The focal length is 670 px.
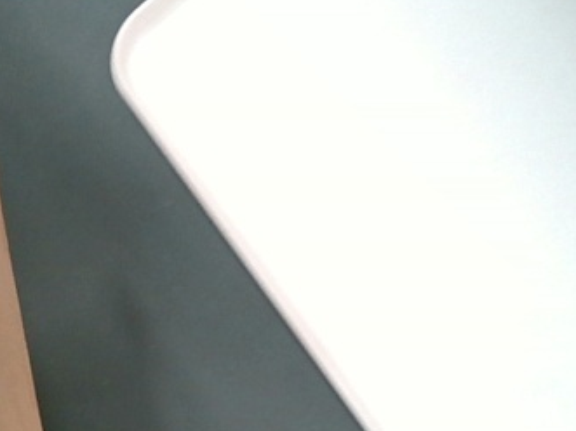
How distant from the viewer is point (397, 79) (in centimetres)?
37.2

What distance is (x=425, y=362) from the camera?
352 mm

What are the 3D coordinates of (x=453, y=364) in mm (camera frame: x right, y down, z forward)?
(84, 77, 350)

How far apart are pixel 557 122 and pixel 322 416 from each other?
0.191 m

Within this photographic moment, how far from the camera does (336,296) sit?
1.189 ft

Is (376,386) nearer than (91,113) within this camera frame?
Yes

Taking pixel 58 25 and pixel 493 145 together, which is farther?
pixel 58 25

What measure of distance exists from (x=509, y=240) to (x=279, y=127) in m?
0.133

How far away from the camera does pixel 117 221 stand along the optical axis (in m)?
0.387

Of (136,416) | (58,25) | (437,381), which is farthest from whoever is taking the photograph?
(58,25)

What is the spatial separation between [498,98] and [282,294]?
0.149 metres

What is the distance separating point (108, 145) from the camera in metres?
0.393

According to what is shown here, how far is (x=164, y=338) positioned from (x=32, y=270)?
9.4cm

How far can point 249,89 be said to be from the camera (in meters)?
0.382

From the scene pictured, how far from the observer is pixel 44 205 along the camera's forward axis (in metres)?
0.395

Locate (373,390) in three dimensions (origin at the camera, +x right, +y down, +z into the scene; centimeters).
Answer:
(4.4, 9.2, 35.4)

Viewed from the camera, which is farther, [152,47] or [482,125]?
[152,47]

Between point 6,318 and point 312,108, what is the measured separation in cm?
20.8

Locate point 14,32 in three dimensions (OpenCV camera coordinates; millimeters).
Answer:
(-169, -114, 409)

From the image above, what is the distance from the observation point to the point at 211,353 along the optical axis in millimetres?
371

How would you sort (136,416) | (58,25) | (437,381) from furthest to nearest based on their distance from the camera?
(58,25) > (136,416) > (437,381)

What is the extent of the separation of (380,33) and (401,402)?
195mm

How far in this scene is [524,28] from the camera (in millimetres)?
366
